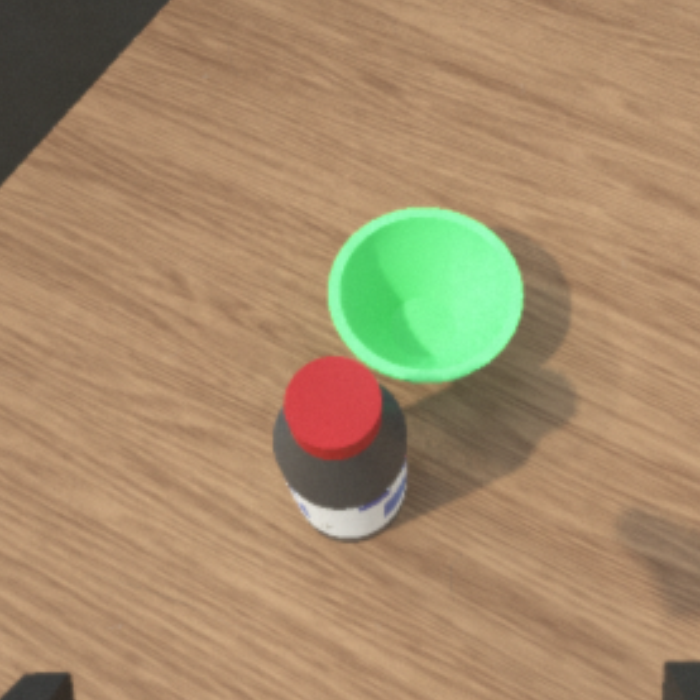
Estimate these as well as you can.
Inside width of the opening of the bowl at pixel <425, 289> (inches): 3.0
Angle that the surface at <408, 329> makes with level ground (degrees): 1
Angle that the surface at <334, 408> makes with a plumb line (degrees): 90
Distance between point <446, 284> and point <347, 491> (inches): 5.7
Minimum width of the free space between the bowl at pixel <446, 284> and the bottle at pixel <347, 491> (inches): 0.7
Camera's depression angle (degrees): 67
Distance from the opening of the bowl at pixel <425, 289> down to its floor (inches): 1.5
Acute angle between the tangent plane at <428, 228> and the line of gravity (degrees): 21
